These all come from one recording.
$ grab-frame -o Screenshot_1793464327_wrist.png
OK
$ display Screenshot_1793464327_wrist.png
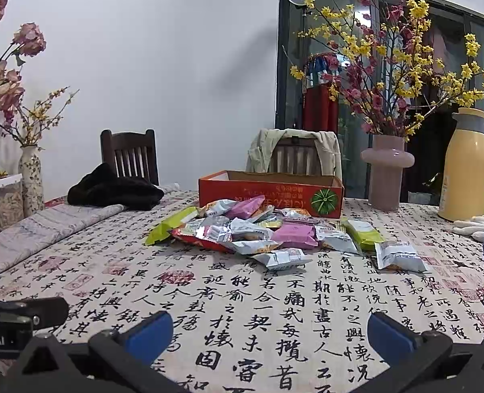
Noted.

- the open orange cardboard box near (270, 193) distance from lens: 63.6 cm
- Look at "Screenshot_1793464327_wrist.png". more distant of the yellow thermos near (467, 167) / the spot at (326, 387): the yellow thermos near (467, 167)
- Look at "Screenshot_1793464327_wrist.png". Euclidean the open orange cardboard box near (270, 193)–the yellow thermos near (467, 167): 49.3 cm
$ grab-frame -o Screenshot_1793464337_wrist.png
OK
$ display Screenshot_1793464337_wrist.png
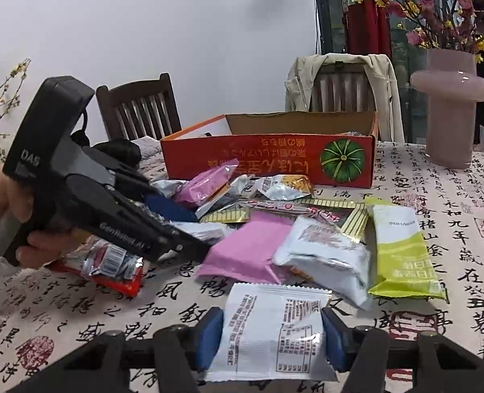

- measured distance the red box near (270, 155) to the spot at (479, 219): 27.0 cm
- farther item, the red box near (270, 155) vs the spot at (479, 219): the red box near (270, 155)
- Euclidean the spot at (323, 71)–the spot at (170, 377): 135.3 cm
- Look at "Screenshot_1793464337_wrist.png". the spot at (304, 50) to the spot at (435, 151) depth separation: 125.5 cm
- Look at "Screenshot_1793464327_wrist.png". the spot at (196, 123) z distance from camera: 209.2 cm
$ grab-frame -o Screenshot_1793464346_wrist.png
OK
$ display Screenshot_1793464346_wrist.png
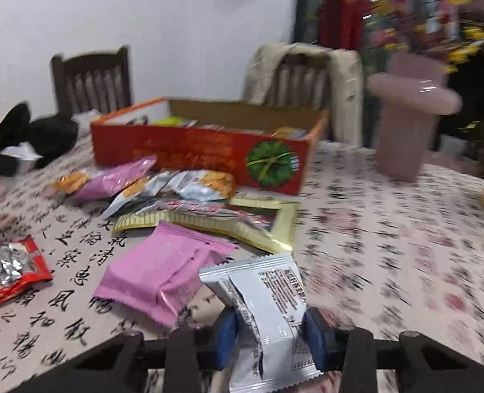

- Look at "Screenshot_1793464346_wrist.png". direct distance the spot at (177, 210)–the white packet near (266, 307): 16.0 cm
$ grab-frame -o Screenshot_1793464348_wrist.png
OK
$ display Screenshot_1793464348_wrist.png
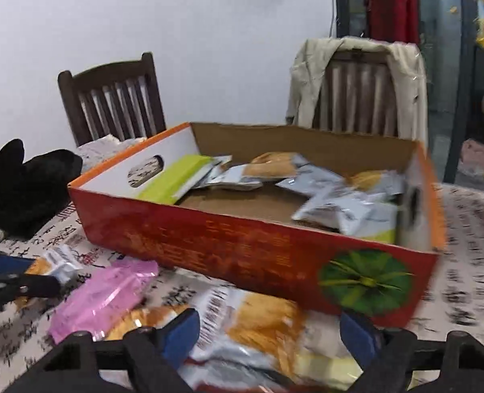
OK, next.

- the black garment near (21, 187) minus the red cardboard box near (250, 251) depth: 19.0 cm
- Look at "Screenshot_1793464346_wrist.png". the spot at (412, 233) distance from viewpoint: 27.7 cm
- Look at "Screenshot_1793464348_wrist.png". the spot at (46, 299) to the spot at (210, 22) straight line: 146.7 cm
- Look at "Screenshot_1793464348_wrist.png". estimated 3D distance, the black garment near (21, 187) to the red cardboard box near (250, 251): 40.5 cm
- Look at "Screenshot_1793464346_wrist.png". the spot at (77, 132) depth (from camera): 54.4 cm
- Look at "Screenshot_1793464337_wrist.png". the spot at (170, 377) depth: 6.1 cm
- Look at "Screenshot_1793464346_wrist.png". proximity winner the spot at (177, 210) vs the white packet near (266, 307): the white packet near (266, 307)
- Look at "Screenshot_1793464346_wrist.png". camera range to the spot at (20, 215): 29.9 cm
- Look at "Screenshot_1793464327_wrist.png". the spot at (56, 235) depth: 46.0 cm
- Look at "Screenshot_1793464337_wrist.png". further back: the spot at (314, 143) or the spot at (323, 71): the spot at (323, 71)
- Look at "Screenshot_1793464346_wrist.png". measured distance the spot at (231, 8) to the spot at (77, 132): 145.9 cm
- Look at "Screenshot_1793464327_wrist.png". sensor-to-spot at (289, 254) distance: 35.7 cm
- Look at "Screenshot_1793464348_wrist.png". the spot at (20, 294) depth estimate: 16.4 cm
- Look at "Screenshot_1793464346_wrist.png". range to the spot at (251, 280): 13.0 cm
